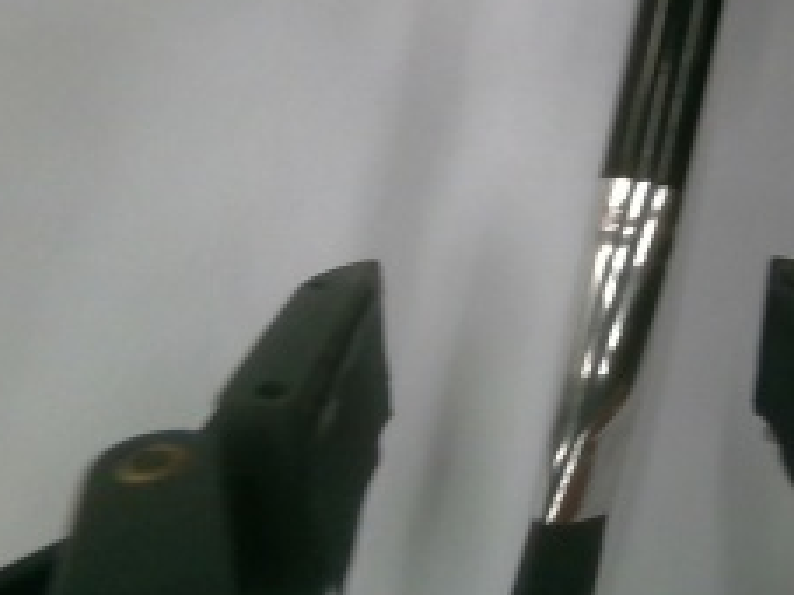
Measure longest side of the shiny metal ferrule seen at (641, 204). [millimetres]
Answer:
I make the shiny metal ferrule seen at (641, 204) about 47 mm.
